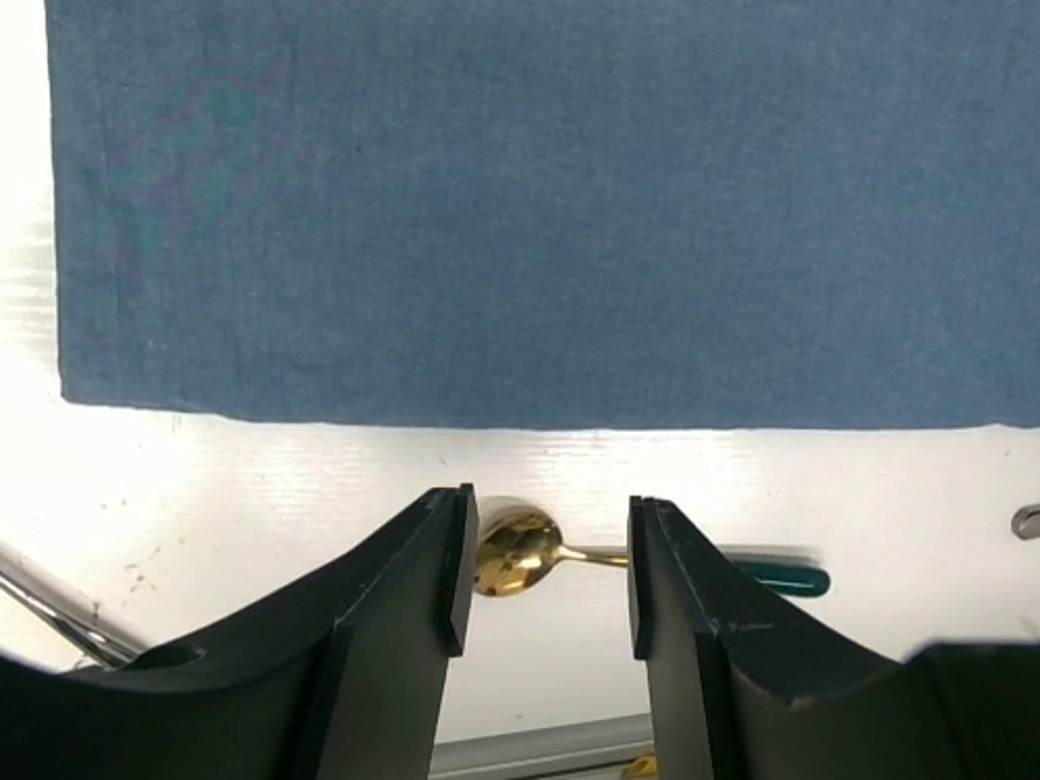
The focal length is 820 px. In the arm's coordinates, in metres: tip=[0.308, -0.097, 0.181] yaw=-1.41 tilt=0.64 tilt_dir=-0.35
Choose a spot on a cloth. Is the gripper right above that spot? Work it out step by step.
Cloth: at (409, 169)
Spot straight below the gripper: (411, 326)
Offset right in the image ~ 0.003 m
Offset up in the image ~ 0.054 m
Image right, in the arm's axes = (cos(yaw), sin(yaw)) = (cos(-1.41), sin(-1.41)) = (0.160, -0.987)
Image up, in the arm's axes = (-sin(yaw), cos(yaw)) = (0.987, 0.160)
Move = offset right * image right + offset up * image up = 0.003 * (0.160, -0.987) + 0.054 * (0.987, 0.160) = (0.054, 0.006) m
Target = tip + move = (0.308, -0.097) + (0.054, 0.006) = (0.362, -0.091) m
Length of the move = sqrt(0.054**2 + 0.006**2) = 0.054 m
Lined up (within 0.02 m)? 0.054 >= 0.02, so no
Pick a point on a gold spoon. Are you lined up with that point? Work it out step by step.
Gold spoon: at (522, 546)
Spot straight below the gripper: (411, 326)
Offset right in the image ~ 0.039 m
Offset up in the image ~ -0.095 m
Image right, in the arm's axes = (cos(yaw), sin(yaw)) = (cos(-1.41), sin(-1.41)) = (0.160, -0.987)
Image up, in the arm's axes = (-sin(yaw), cos(yaw)) = (0.987, 0.160)
Move = offset right * image right + offset up * image up = 0.039 * (0.160, -0.987) + (-0.095) * (0.987, 0.160) = (-0.088, -0.054) m
Target = tip + move = (0.308, -0.097) + (-0.088, -0.054) = (0.220, -0.151) m
Length of the move = sqrt((-0.088)**2 + (-0.054)**2) = 0.103 m
Lined up (within 0.02 m)? 0.103 >= 0.02, so no
